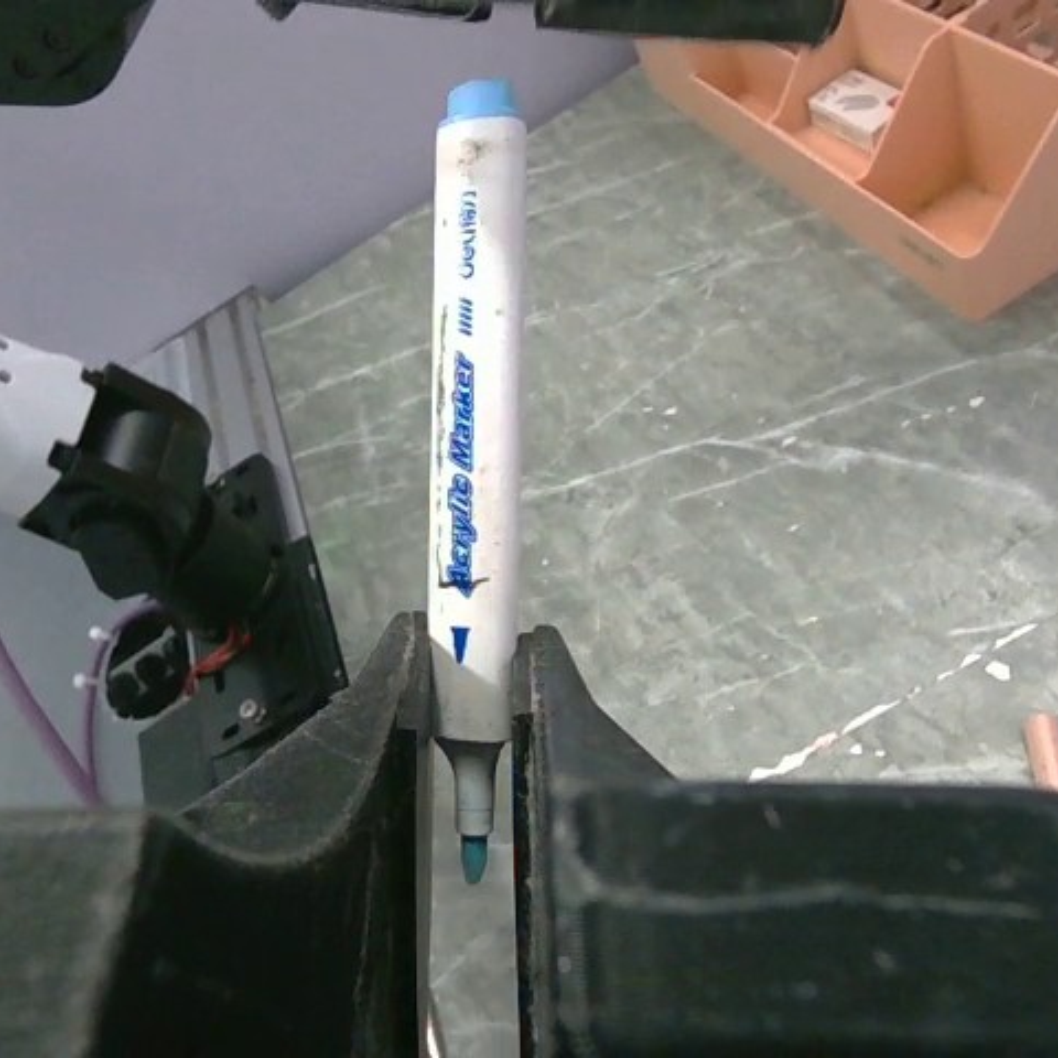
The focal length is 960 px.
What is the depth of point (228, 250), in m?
0.716
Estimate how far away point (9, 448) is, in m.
0.404
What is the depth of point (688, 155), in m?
0.604
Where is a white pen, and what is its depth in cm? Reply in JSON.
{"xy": [479, 219], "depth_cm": 13.2}
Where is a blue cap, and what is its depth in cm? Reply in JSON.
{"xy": [479, 98], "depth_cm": 13.4}
